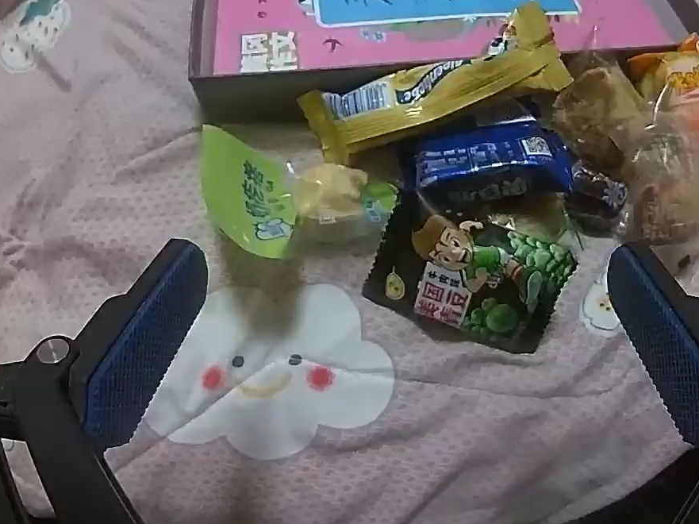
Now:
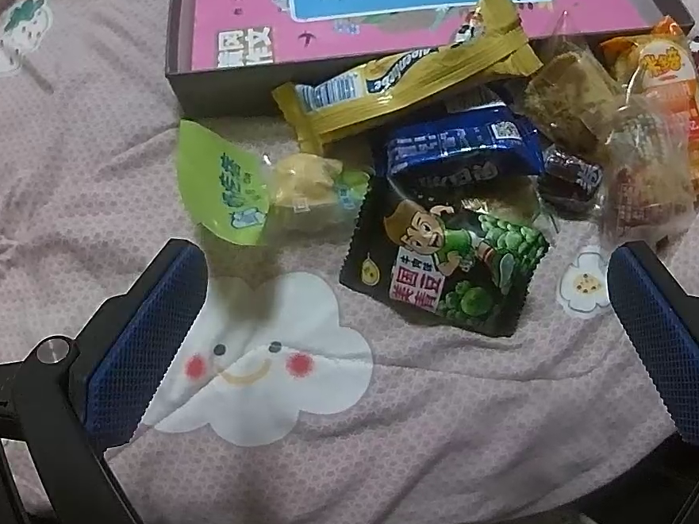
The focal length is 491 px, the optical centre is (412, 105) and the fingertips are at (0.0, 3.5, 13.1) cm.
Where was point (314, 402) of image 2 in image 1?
[334, 416]
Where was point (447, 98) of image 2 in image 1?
[477, 111]
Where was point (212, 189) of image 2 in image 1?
[235, 197]
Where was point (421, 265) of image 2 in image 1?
[448, 281]
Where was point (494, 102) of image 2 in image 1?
[524, 116]
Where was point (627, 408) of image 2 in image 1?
[644, 425]
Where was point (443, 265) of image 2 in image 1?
[471, 281]
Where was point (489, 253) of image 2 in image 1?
[517, 270]
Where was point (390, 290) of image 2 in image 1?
[415, 305]
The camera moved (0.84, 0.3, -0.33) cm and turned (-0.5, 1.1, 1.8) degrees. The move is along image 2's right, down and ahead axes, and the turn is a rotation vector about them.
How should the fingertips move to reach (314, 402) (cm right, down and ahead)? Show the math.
Same point in image 1: (334, 416)
Lens distortion: too large to triangulate
Depth by eye ≈ 16.0 cm
Right of the camera ≈ -3.7 cm
Down from the camera ≈ 11.3 cm
From the fingertips = (right, down, depth) - fingertips = (-3.7, 11.3, 16.0) - (0.0, 3.5, 13.1) = (-3.7, 7.8, 2.9) cm
Between the fingers? no
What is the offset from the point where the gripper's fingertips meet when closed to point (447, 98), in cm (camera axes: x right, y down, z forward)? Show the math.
Same point in image 1: (477, 111)
Lens distortion: small
Without the rotation = (477, 111) rotated by (0.5, -1.1, -1.8) degrees = (468, 105)
Shift in x = 468 - 447 = 21 px
Pixels from centre = 468 - 412 = 56 px
Depth = (focal length * move right - pixels from centre * move ahead) / shift = (491 * 0.84 - 56 * (-0.33)) / 21 = (412.44 - (-18.48)) / 21 = 430.92 / 21 = 20.5 cm
Right of the camera = (x - centre x) * depth / focal length = (447 - 412) * 20.5 / 491 = 1.5 cm
Down from the camera = (y - centre y) * depth / focal length = (98 - 105) * 20.5 / 491 = -0.3 cm
From the fingertips = (right, down, depth) - fingertips = (1.5, -0.3, 20.5) - (0.0, 3.5, 13.1) = (1.5, -3.8, 7.4) cm
Between the fingers? no
